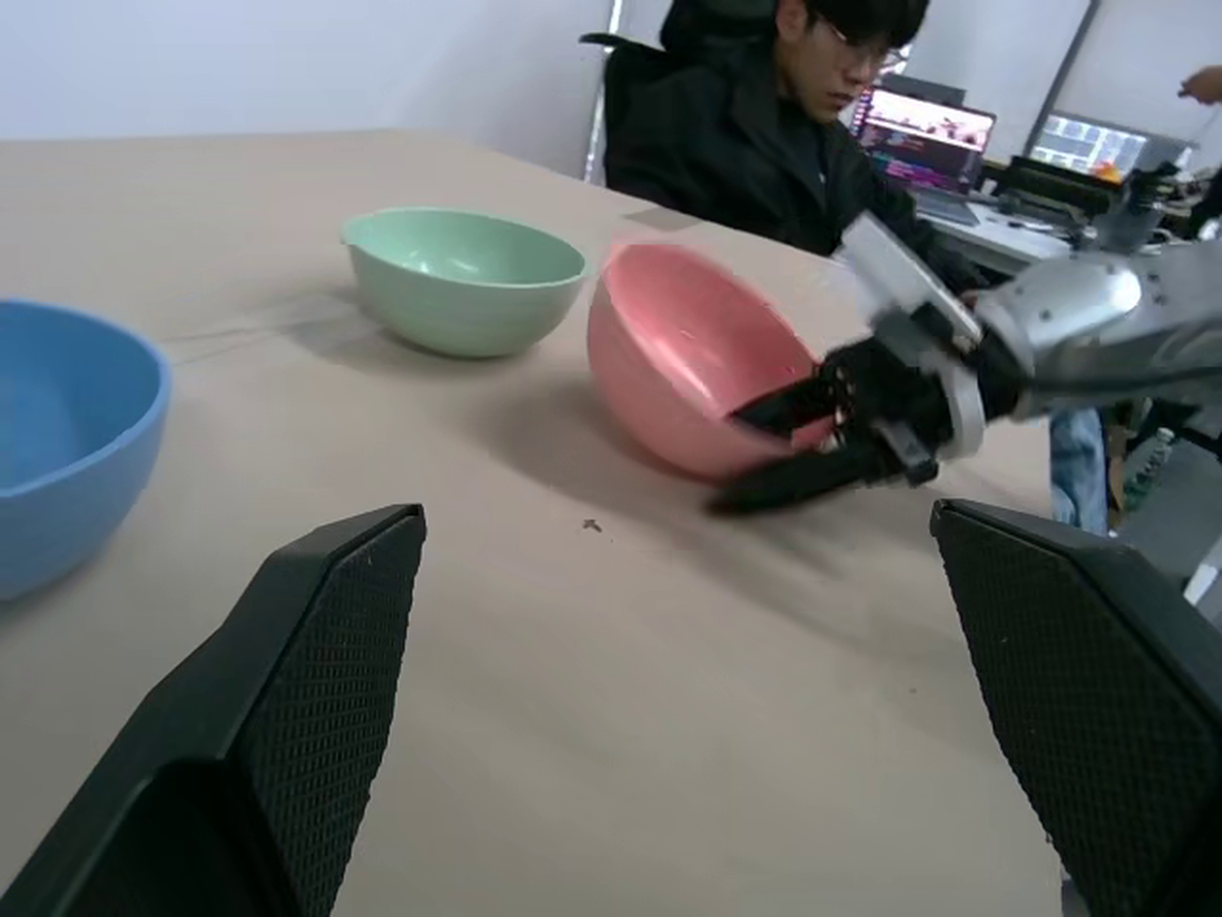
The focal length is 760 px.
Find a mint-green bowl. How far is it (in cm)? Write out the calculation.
Pixel: (472, 285)
Endpoints: (354, 266), (571, 302)
Span in the image = sqrt((571 - 354)**2 + (302 - 266)**2) = 220 px
Real span ~ 11.3 cm
Distance = focal length * real span / span in the image = 760 * 11.3 / 220 = 39.0 cm
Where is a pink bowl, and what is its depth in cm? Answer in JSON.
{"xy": [690, 344], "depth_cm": 42.2}
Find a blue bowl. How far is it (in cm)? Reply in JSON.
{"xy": [83, 383], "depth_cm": 26.5}
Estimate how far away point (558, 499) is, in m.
0.32
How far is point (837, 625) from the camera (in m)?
0.29
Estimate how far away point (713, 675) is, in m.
0.25
